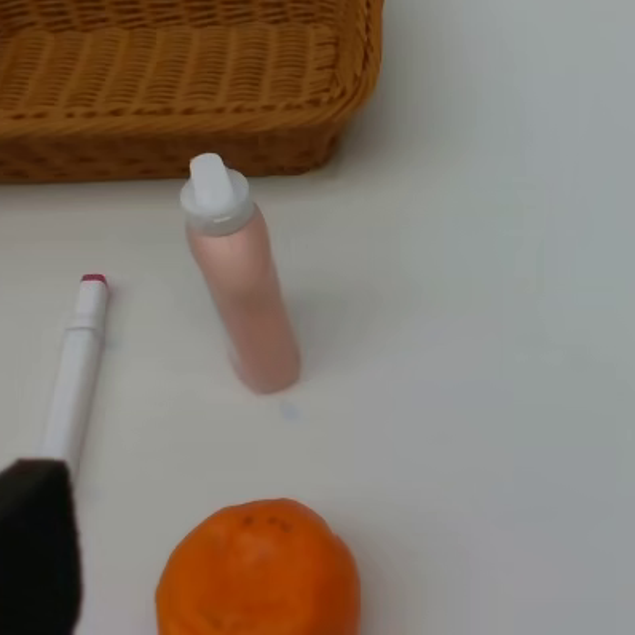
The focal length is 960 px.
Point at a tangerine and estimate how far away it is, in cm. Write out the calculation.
Pixel: (260, 571)
Endpoints: (165, 567), (356, 567)
Span in the image = 356 - 165 = 191 px
Actual span ~ 6.9 cm
Distance = focal length * actual span / span in the image = 960 * 6.9 / 191 = 34.7 cm
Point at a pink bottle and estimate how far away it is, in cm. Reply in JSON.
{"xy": [240, 276], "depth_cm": 37.4}
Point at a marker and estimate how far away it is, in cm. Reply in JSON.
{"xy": [74, 366], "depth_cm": 45.5}
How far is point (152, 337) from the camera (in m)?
0.478
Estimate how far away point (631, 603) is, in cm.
37.5
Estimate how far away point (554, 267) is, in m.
0.492
